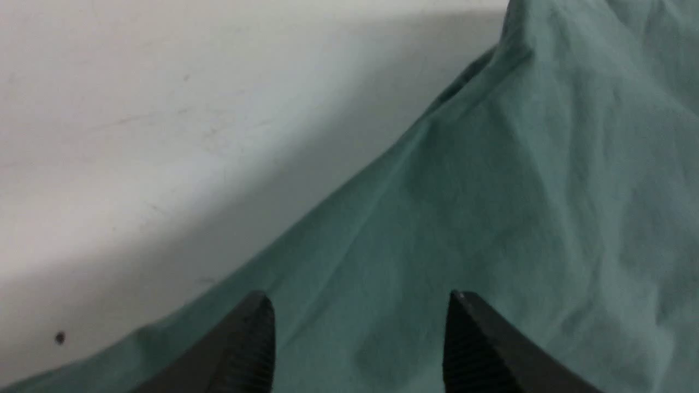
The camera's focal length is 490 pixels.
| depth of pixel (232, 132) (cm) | 20.4 |
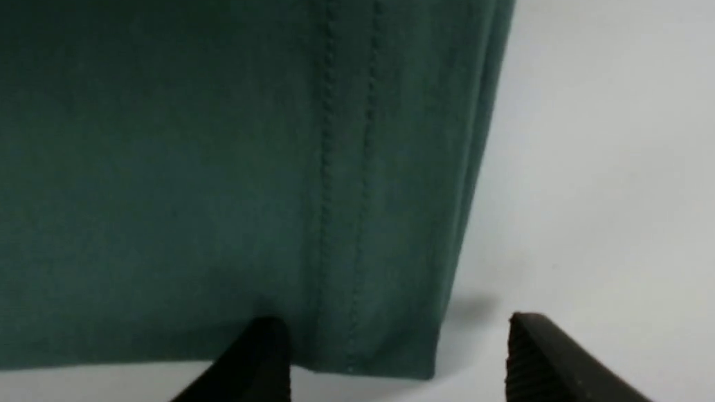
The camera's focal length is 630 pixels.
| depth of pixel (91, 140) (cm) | 10.2 |
